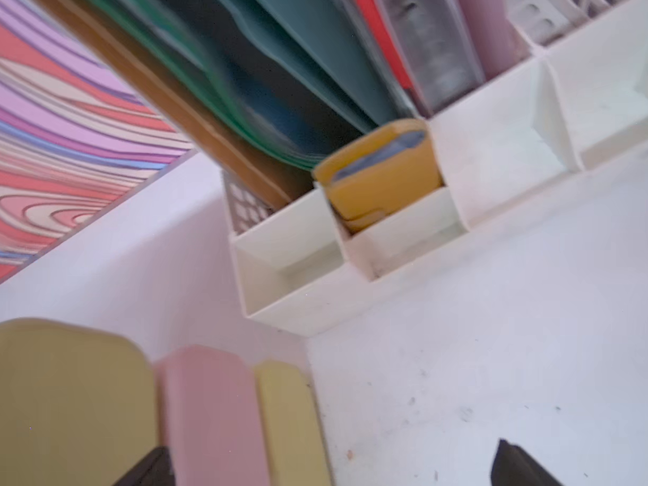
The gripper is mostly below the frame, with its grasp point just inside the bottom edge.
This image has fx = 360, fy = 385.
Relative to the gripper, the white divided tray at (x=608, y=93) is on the right.
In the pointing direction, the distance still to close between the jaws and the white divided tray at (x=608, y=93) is 23.7 cm.
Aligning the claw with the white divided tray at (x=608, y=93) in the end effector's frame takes 20.4 cm to the right and 7.4 cm up.
